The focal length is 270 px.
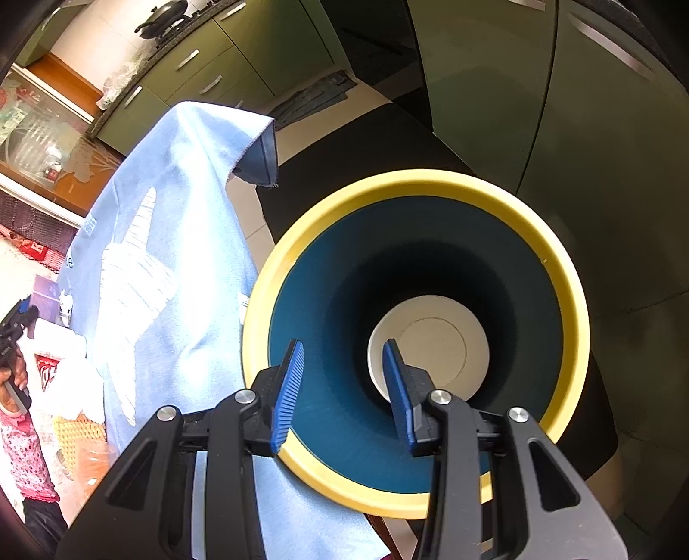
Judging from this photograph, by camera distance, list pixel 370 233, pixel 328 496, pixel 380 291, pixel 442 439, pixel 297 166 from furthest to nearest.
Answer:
pixel 297 166 > pixel 380 291 > pixel 370 233 > pixel 328 496 > pixel 442 439

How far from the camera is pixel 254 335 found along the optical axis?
17.6cm

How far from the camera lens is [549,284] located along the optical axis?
0.136 metres

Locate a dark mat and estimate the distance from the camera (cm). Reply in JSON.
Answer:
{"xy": [387, 142], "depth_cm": 94.2}

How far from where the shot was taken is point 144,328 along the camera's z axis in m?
0.165

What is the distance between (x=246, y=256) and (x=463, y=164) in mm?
867

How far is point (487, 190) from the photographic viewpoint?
14.2 centimetres

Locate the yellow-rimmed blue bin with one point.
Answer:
(572, 280)

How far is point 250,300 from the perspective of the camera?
0.185 meters

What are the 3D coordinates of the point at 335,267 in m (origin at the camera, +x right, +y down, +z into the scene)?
(-0.005, -0.012, 0.221)

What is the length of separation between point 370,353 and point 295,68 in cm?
151.7

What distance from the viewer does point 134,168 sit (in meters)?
0.236

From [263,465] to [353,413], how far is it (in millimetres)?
105

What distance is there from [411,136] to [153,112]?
1.304 m

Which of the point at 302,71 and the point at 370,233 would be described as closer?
the point at 370,233

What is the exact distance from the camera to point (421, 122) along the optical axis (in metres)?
0.859

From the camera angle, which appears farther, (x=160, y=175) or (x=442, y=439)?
(x=160, y=175)

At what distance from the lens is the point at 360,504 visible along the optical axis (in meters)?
0.119

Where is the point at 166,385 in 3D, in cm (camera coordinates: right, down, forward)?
(-11.9, 7.0, 14.1)
